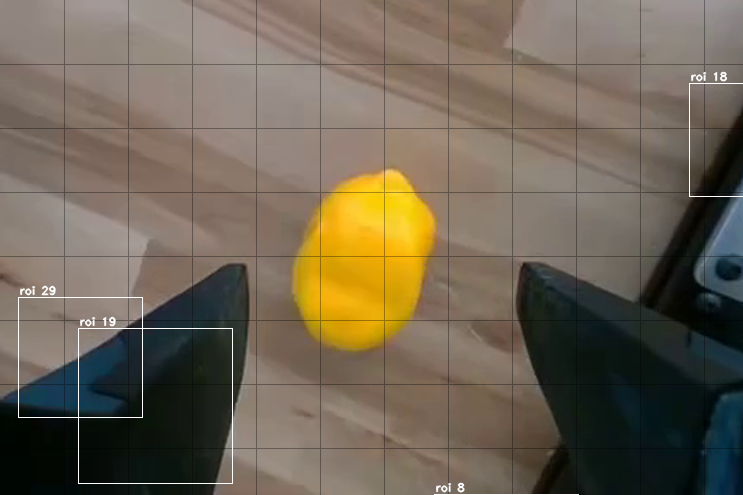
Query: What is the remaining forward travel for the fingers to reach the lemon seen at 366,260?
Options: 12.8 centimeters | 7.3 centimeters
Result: 7.3 centimeters
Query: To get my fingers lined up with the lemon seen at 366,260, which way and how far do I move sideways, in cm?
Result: Left: 0.2 centimeters.
